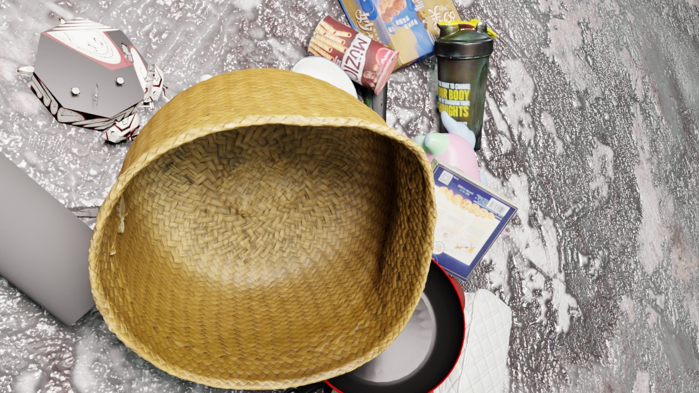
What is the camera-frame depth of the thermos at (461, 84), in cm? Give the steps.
Edges: (491, 29), (474, 148)
True size across the line of sight ≈ 20.6 cm
Apparent size = √((491 − 474)² + (148 − 29)²) = 120 px
Focal length ≈ 500 px
Distance = focal length × true size ÷ apparent size = 500 × 20.6 ÷ 120 = 85.8 cm
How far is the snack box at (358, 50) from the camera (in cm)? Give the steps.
Edges: (312, 34), (390, 74)
True size across the line of sight ≈ 13.1 cm
Apparent size = √((390 − 312)² + (74 − 34)²) = 88 px
Distance = focal length × true size ÷ apparent size = 500 × 13.1 ÷ 88 = 74.4 cm
